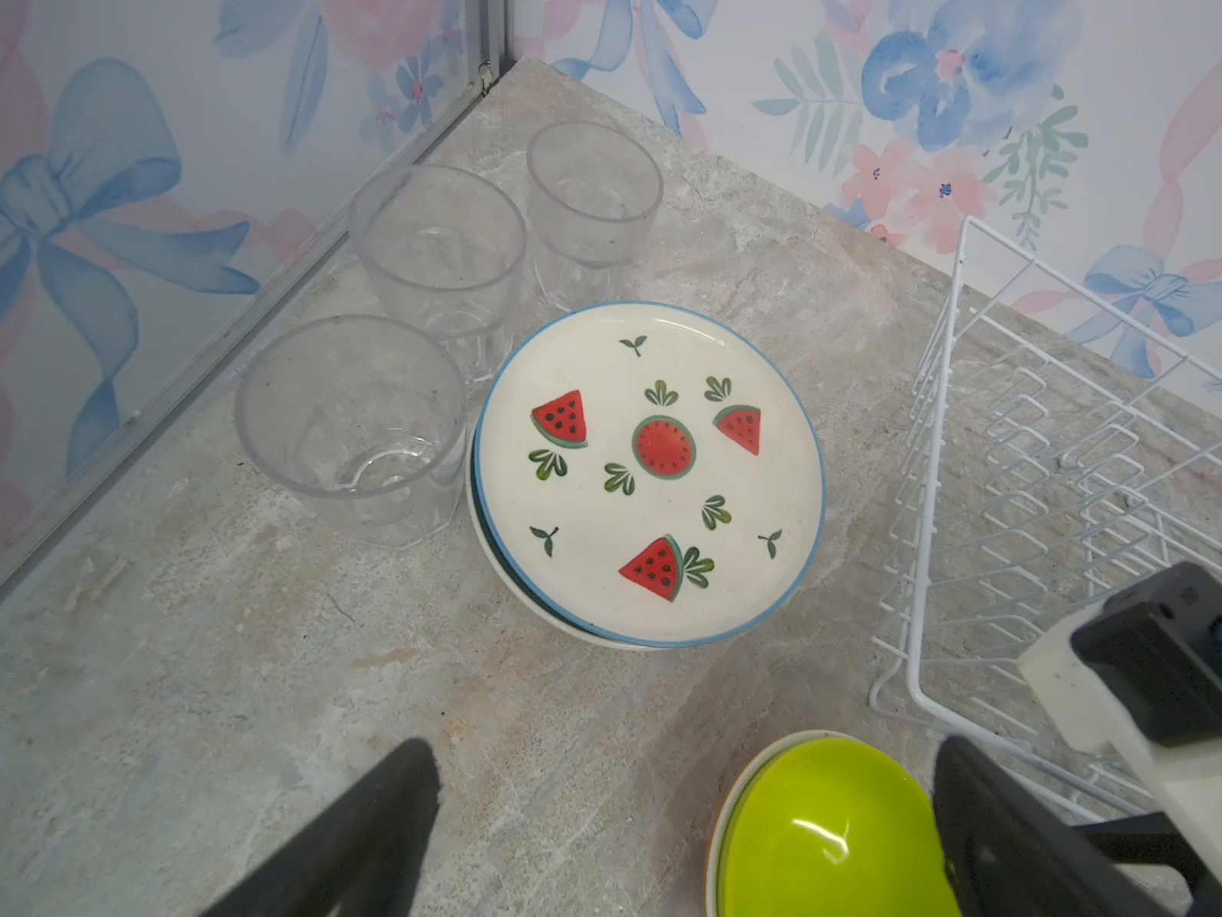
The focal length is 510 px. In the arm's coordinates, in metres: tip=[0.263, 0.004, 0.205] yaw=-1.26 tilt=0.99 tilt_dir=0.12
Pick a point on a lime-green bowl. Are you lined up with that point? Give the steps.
Lime-green bowl: pixel (832, 845)
Going straight down, the gripper lands at: (570, 769)
Offset right in the picture ≈ 0.127 m
Offset up in the picture ≈ -0.031 m
Picture right, in the arm's axes = (cos(yaw), sin(yaw)) = (cos(-1.26), sin(-1.26)) = (0.306, -0.952)
Picture up, in the arm's axes = (-sin(yaw), cos(yaw)) = (0.952, 0.306)
Move = offset right × picture right + offset up × picture up = 0.127 × (0.306, -0.952) + (-0.031) × (0.952, 0.306) = (0.009, -0.130) m
New position = tip + move = (0.263, 0.004) + (0.009, -0.130) = (0.272, -0.126) m
Length of the move = √(0.009² + (-0.130)²) = 0.130 m
Lined up (within 0.02 m)? 0.130 ≥ 0.02, so no
